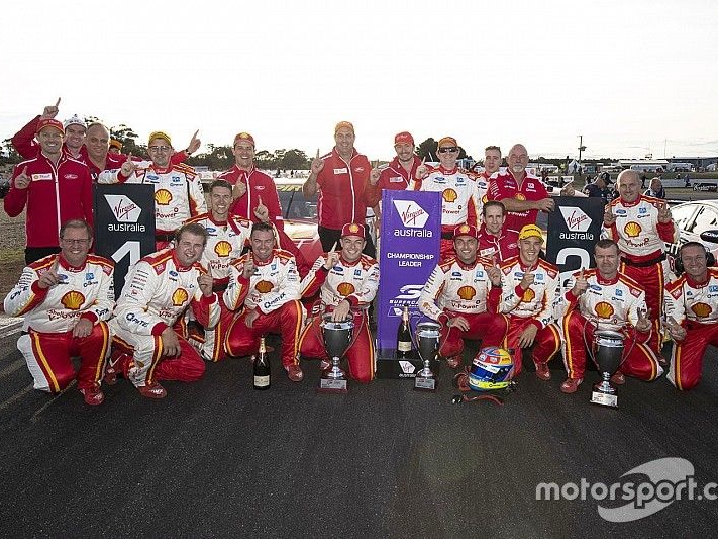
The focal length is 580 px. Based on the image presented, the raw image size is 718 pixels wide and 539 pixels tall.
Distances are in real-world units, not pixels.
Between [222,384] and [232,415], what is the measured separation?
0.74 m

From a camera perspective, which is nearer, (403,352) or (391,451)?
(391,451)

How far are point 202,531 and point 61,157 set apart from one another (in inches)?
160

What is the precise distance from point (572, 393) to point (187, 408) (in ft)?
10.6

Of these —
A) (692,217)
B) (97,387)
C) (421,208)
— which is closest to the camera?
(97,387)

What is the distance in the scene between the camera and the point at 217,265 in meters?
5.92

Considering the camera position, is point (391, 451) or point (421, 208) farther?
point (421, 208)

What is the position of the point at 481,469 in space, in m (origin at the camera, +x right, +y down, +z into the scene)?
(0.76, 1.24, 3.60)

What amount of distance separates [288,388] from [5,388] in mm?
2329

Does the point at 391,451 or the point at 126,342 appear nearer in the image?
the point at 391,451

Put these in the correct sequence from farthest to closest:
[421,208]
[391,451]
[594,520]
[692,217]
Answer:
[692,217], [421,208], [391,451], [594,520]

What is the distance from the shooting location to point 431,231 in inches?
224

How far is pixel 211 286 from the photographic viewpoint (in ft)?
16.5

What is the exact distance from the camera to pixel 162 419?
4386 mm

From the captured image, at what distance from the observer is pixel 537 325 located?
17.5 ft

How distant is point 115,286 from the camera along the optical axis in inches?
235

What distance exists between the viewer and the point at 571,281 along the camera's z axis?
5397 millimetres

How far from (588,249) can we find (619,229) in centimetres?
39

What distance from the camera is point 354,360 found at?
5284 mm

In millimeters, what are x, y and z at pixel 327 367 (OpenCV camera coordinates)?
(-285, 896, 5341)

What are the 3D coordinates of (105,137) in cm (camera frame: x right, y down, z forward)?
(-273, -143, 635)

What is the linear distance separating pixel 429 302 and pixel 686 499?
8.76 feet

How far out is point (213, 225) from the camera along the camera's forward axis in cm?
590
